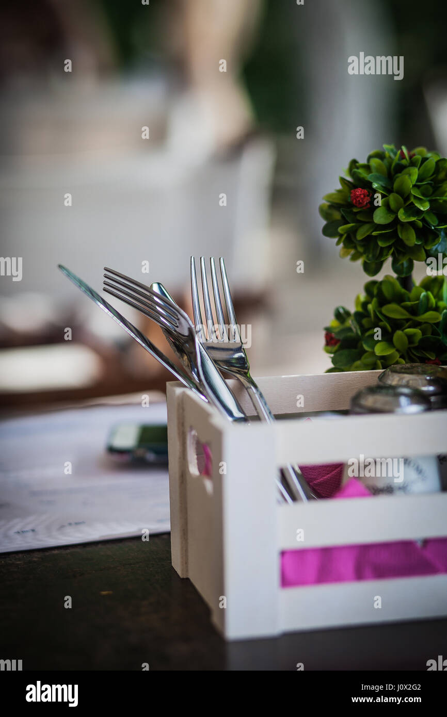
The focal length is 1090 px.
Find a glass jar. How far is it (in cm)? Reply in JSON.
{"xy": [394, 467], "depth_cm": 59.3}
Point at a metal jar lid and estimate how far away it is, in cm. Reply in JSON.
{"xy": [389, 400], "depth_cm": 59.8}
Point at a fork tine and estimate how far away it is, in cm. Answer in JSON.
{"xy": [207, 300], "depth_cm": 73.3}
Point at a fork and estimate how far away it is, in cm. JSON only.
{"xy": [234, 353], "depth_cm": 69.6}
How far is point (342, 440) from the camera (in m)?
0.575
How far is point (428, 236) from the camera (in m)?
0.726
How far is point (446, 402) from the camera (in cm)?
63.5
